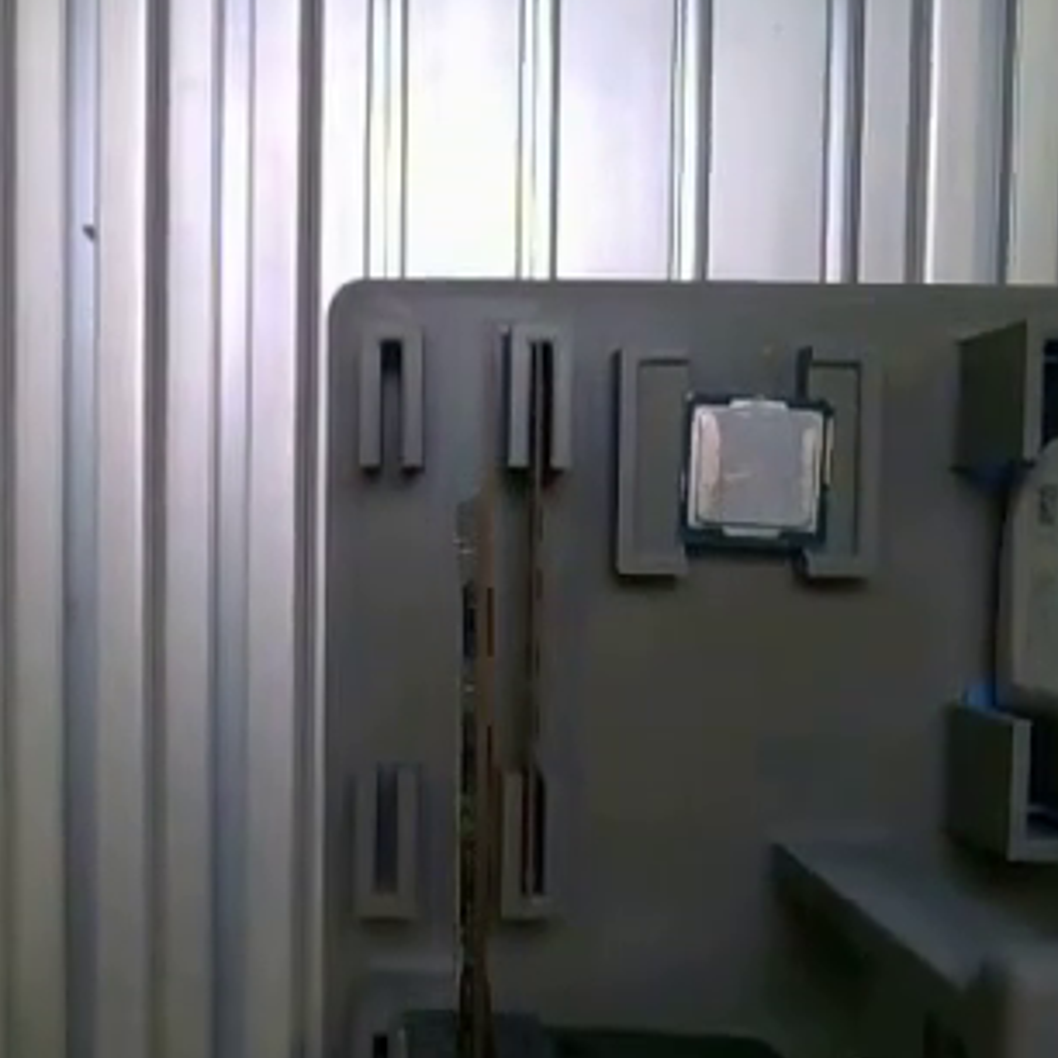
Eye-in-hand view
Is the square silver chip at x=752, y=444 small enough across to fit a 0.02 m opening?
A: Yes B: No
B
